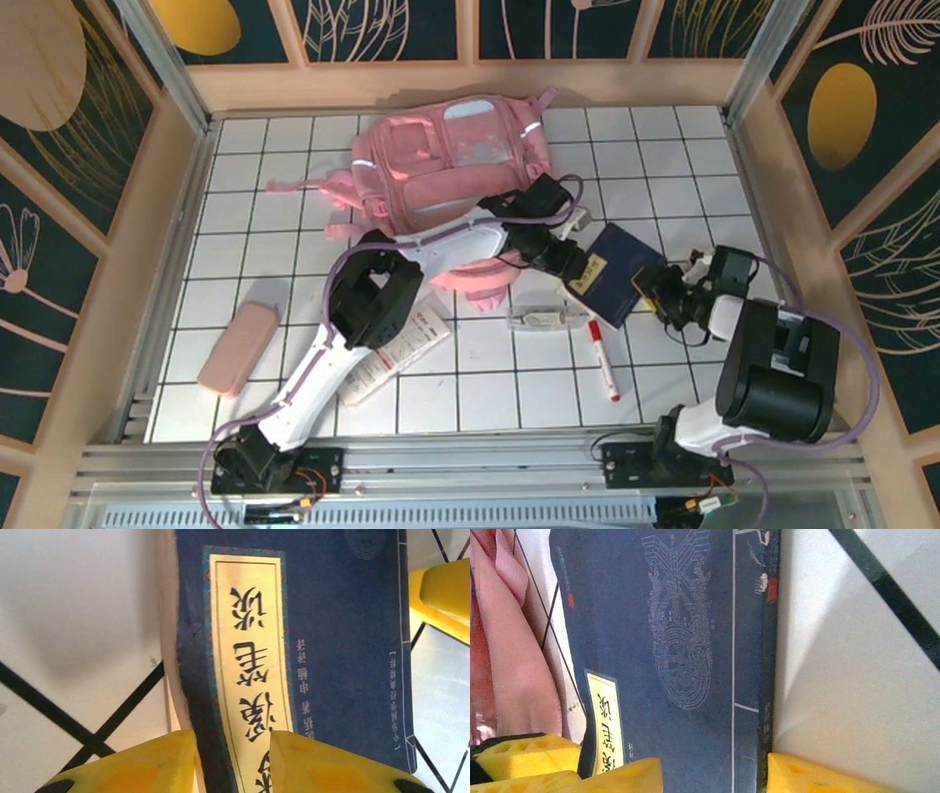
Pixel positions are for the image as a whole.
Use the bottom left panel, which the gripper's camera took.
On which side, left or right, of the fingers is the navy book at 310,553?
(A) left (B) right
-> B
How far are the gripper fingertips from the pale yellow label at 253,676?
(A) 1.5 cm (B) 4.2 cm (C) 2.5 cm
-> C
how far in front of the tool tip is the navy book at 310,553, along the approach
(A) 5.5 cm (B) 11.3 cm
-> A
